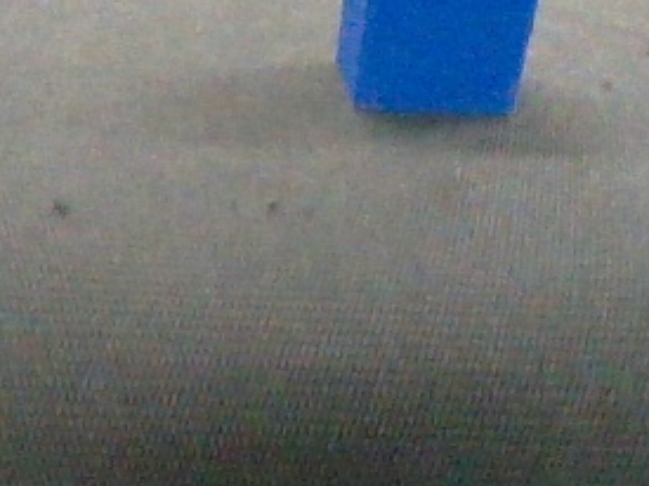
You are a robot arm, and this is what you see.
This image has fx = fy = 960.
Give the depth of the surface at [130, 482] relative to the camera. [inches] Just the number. 7.1
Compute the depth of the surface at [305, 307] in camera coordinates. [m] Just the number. 0.186
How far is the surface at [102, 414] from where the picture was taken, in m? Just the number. 0.179
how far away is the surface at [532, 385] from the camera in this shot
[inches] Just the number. 7.5
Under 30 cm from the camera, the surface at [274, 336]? Yes.
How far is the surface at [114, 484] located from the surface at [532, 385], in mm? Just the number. 84
